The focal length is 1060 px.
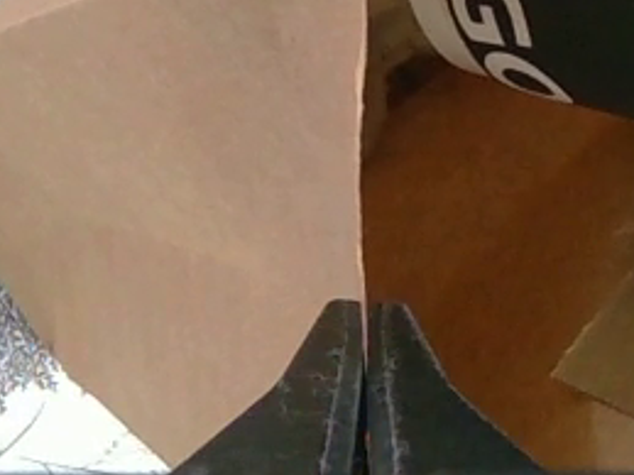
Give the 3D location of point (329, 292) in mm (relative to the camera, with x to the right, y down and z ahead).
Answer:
(2, 8, 154)

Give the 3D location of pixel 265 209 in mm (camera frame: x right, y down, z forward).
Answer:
(-8, -4, 162)

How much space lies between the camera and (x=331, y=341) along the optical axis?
124mm

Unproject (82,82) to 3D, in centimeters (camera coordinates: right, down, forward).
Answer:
(-4.5, -3.0, 20.4)

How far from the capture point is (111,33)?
0.181m

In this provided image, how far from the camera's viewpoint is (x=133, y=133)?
0.639 ft

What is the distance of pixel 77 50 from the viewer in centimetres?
19.7

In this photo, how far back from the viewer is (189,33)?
0.158m

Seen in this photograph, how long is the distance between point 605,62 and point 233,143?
0.066m

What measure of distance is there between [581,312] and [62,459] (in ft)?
0.854

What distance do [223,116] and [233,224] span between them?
0.069ft

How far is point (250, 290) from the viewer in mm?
179

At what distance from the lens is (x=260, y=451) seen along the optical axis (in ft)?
0.299

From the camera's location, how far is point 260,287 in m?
0.174

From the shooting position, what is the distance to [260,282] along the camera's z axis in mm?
173
